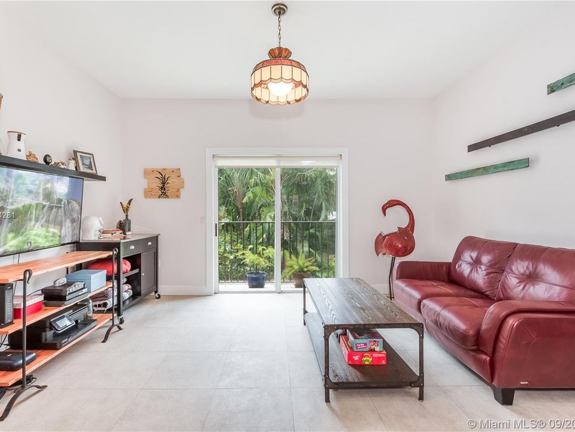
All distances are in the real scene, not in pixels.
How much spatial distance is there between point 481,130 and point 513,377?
8.21 feet

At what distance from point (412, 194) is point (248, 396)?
340 cm

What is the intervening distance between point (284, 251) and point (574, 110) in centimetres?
319

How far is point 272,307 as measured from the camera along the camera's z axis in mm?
3479

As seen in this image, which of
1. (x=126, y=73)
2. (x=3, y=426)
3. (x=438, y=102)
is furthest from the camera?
(x=438, y=102)

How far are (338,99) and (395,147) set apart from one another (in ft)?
3.41

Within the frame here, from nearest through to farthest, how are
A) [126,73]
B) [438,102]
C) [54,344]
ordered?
1. [54,344]
2. [126,73]
3. [438,102]

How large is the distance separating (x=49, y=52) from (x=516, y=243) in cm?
463

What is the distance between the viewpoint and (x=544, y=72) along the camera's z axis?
2450 millimetres

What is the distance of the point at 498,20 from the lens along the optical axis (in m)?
2.45

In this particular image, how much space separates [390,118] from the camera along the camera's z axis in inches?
159

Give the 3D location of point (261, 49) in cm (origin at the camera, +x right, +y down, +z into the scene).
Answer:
(-26, -162, 275)

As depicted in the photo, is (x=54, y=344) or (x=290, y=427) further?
(x=54, y=344)

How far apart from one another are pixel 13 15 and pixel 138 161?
1.88 meters

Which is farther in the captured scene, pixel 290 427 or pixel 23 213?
pixel 23 213

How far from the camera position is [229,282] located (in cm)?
422

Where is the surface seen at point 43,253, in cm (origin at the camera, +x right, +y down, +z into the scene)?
(-220, 34, 245)

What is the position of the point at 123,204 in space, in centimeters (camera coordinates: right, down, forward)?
(-218, -15, 364)

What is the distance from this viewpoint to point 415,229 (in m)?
4.09

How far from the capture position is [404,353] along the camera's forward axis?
2.37 meters

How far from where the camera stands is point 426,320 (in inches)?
96.1

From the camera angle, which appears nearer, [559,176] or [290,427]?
[290,427]

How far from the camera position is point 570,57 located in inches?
88.3
